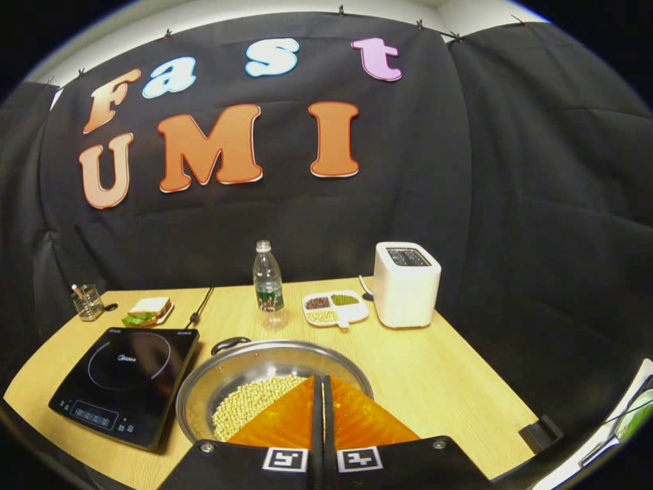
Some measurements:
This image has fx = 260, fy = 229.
<question>Of the point at (437, 372) and the point at (160, 384), is the latter farther from the camera?</question>
<answer>No.</answer>
<question>Of the point at (287, 378) and the point at (194, 94), is the latter farther from the camera?</question>
<answer>Yes.</answer>
<question>Of the point at (216, 338) and the pot @ (255, 376), is the latter farther from the camera?</question>
<answer>No.</answer>
<question>Give me the direct distance from the pot @ (255, 376) to the point at (160, 384). I need it in m. Leave out the unit.</question>
<answer>0.162</answer>
<question>What's the as-the-crow-flies distance from the point at (216, 338) to the point at (287, 378), in m? Leave out the unit.</question>
<answer>0.232</answer>
